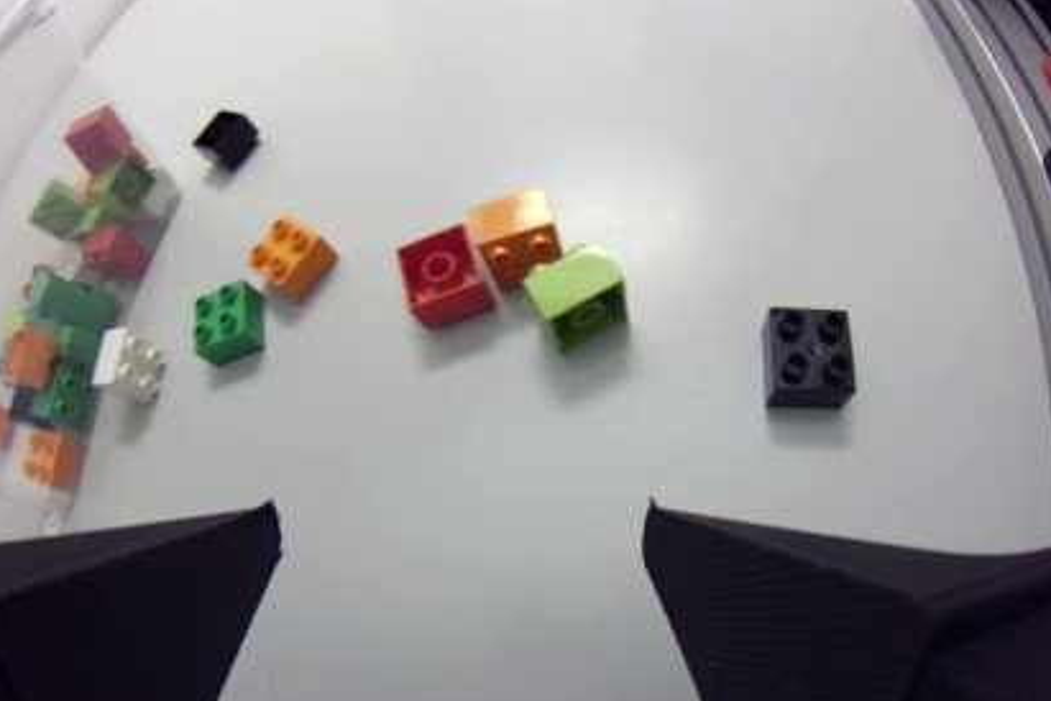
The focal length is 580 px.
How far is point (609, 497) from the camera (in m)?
0.198
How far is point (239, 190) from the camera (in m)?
0.325
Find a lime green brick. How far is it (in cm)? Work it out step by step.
Position in the image: (576, 285)
Endpoints: (541, 315), (620, 273)
Span in the image = sqrt((620 - 541)^2 + (315 - 273)^2) = 89 px
Actual span ≈ 3.2 cm
Distance from the camera = focal length * actual span / span in the image = 580 * 3.2 / 89 = 20.9 cm
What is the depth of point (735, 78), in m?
0.247
